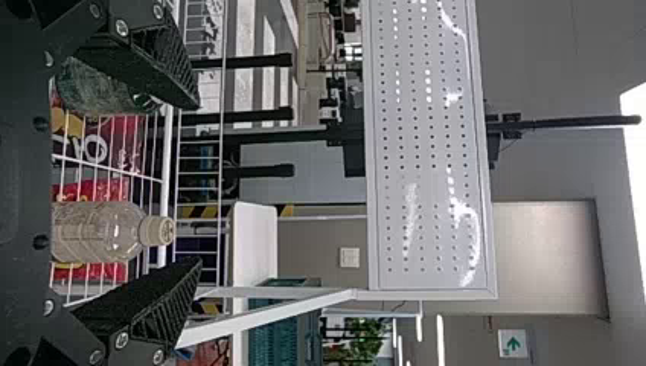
Is pixel (572, 314) less than 5 feet away from where the picture was taken? Reply YES or NO. -> NO
Is pixel (601, 177) less than 3.3 feet away from where the picture was taken? Reply YES or NO. -> NO
Is pixel (474, 186) less than 3.9 feet away from where the picture was taken? Reply YES or NO. -> YES
Is pixel (236, 162) less than 10 feet away from where the picture was taken? Reply YES or NO. -> YES
Is pixel (398, 232) less than 0.7 feet away from where the picture was taken? Reply YES or NO. -> NO
Is pixel (93, 223) less than 2 feet away from where the picture was taken? Reply YES or NO. -> YES
